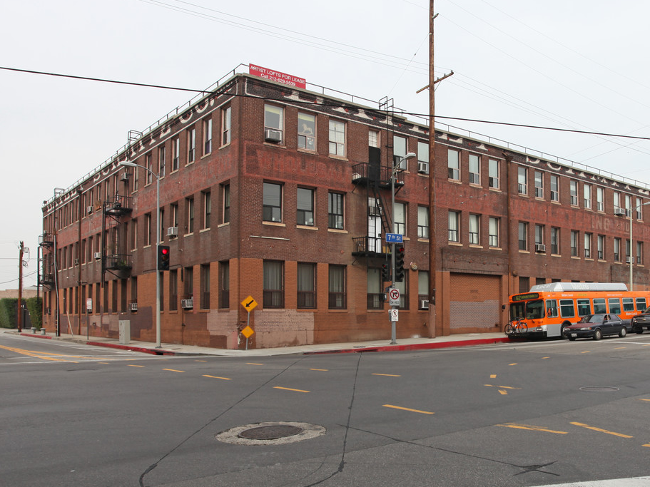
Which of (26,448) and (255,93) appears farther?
(255,93)

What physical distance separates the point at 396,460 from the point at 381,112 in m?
28.5

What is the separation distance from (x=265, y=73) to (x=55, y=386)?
65.1 ft

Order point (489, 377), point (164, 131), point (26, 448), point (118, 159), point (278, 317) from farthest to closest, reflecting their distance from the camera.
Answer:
point (118, 159)
point (164, 131)
point (278, 317)
point (489, 377)
point (26, 448)

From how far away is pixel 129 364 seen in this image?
20.4 metres

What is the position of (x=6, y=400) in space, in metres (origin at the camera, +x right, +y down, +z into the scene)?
(-5.97, 2.95, 11.72)

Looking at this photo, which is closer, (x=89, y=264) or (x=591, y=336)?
(x=591, y=336)

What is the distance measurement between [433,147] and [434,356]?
13733 mm

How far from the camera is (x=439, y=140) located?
36.9 m

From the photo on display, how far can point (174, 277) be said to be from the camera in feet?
117

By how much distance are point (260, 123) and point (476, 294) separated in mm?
18022

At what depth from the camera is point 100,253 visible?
47.5m

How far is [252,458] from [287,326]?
878 inches

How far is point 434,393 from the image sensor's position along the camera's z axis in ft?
40.2

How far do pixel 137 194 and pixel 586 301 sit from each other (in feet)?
95.0

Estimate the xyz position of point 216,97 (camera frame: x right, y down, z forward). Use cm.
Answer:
(-548, -740, 3116)

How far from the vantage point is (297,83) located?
3090 cm

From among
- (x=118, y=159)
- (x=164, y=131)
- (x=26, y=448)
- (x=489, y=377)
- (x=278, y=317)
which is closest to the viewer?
(x=26, y=448)

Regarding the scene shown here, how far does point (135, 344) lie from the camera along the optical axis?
35647 mm

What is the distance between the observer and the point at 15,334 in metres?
59.4

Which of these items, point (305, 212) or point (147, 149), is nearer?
point (305, 212)

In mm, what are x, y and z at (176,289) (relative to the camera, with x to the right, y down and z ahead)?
(-8443, 2638, 35216)

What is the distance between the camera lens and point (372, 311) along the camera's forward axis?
32891 mm
